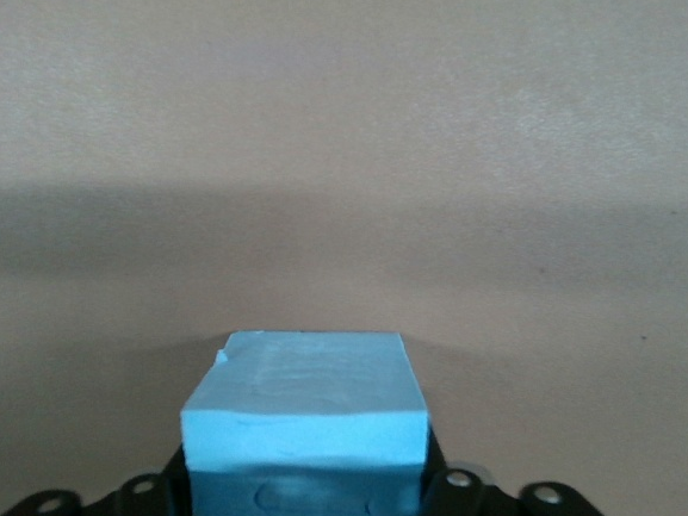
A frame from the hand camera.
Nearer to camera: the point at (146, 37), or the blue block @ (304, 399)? blue block @ (304, 399)
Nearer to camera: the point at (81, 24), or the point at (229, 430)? point at (229, 430)
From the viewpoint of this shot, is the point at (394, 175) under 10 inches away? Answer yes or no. Yes
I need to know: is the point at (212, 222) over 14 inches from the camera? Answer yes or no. No
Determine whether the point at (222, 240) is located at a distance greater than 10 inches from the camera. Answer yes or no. No
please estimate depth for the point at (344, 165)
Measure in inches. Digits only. 6.2
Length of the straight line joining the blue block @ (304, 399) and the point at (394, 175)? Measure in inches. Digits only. 3.2
